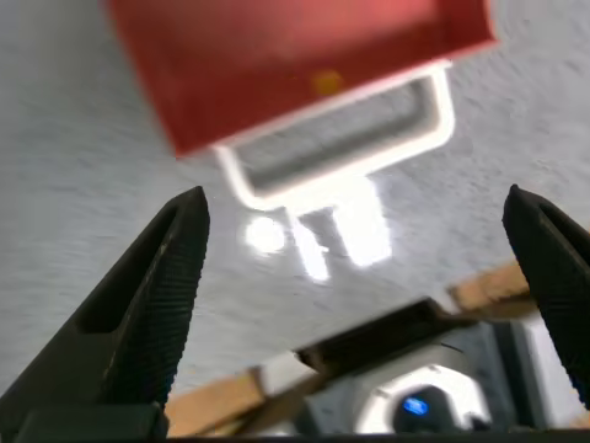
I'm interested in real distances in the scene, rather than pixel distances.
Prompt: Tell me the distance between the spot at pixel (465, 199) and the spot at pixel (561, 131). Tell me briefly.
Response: Somewhere around 9.6 cm.

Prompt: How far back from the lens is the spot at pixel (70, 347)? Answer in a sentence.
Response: It's about 7.3 cm away.

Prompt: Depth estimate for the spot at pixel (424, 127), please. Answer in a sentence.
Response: The depth is 28.8 cm.

